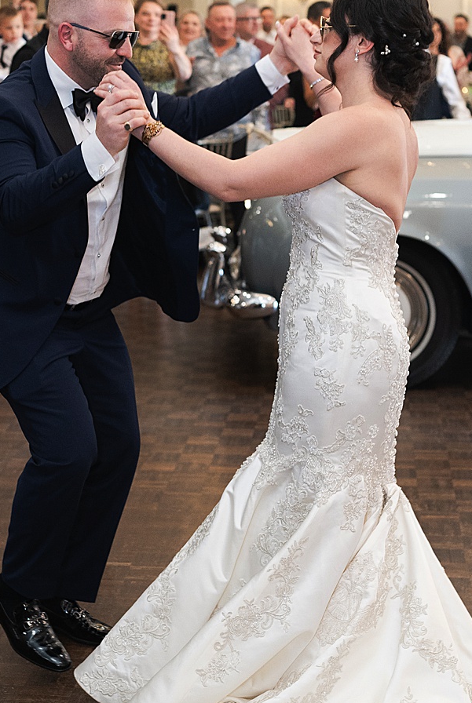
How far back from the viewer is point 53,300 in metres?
3.15

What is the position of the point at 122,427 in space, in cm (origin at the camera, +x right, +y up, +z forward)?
(-31, -20, 336)

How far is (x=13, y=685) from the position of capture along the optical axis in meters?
3.21

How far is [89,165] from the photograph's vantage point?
2.78 m

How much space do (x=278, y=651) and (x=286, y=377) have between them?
613 mm

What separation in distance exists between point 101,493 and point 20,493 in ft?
0.86

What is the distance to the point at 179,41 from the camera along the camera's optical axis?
8949 millimetres

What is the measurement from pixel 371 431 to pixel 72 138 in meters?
1.06

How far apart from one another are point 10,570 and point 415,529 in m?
1.12

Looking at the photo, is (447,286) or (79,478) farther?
(447,286)

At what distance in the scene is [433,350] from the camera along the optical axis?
5.90 metres

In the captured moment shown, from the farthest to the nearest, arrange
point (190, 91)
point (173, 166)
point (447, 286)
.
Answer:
1. point (190, 91)
2. point (447, 286)
3. point (173, 166)

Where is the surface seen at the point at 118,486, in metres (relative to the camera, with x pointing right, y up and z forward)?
(-0.32, -0.37, 3.40)

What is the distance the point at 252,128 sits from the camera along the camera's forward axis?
621 centimetres

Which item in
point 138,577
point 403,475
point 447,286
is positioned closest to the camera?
point 138,577

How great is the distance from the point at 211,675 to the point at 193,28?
789cm

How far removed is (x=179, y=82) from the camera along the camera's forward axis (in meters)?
8.15

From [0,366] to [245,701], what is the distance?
1.01 metres

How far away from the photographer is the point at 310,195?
112 inches

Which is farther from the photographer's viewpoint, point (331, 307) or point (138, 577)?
point (138, 577)

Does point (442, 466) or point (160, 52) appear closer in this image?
point (442, 466)

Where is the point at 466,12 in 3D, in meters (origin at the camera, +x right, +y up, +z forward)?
(2.99, 4.39, 16.07)

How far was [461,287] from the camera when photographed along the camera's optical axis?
5.86 metres
